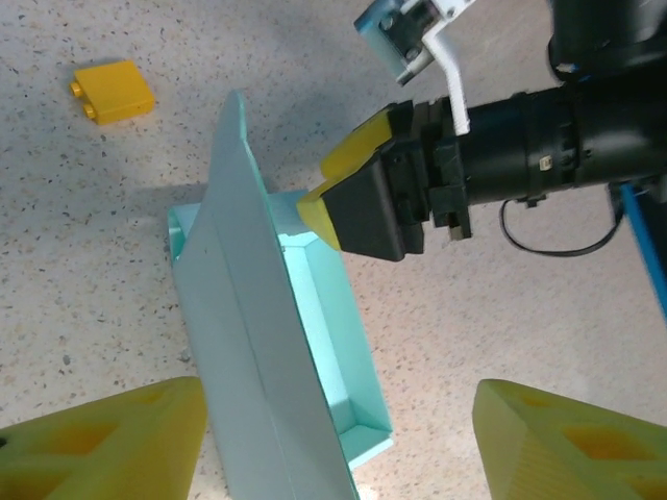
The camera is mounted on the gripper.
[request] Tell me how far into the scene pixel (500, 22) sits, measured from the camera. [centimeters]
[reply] about 56.5cm
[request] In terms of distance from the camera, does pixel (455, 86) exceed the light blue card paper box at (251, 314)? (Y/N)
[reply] Y
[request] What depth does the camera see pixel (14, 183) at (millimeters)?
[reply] about 236mm
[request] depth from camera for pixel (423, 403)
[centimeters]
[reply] about 33.7cm
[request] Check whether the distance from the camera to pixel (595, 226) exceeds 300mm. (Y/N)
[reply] Y
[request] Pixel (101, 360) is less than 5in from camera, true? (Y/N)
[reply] N
